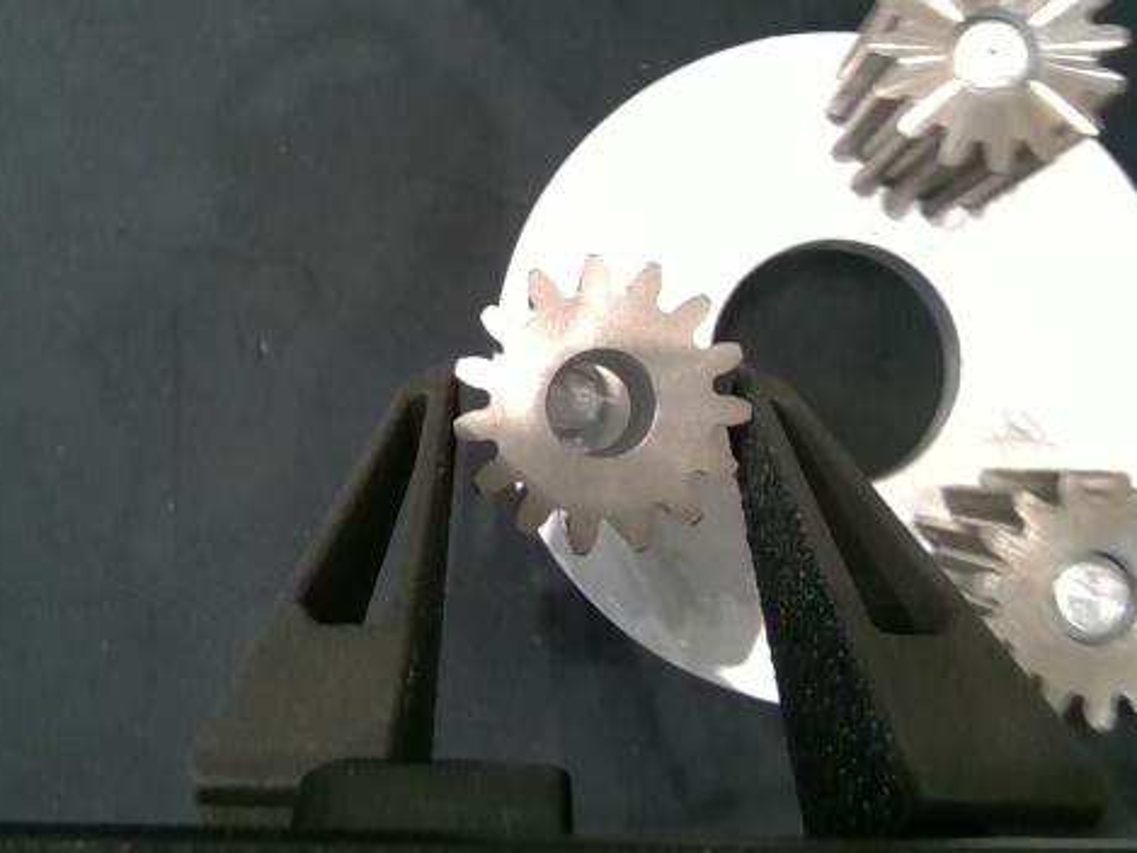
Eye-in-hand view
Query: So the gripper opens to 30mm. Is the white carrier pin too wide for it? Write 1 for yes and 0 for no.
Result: 0
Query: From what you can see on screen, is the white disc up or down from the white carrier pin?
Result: up
